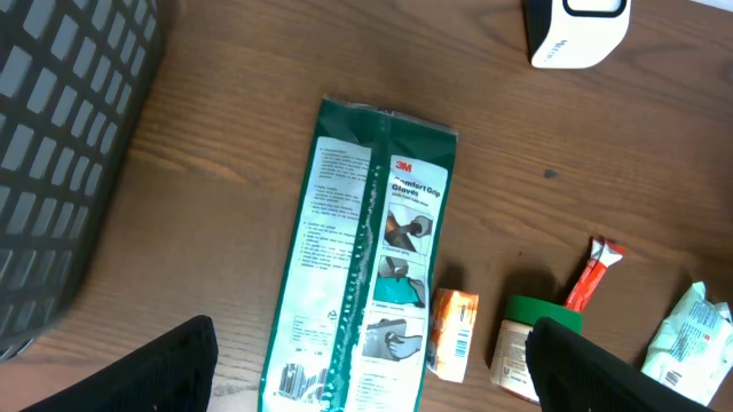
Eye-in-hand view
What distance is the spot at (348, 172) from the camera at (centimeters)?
33.4
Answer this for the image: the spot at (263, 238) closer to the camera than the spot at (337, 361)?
no
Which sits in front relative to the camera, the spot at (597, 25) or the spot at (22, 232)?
spot at (22, 232)
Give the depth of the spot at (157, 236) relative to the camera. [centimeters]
34.8
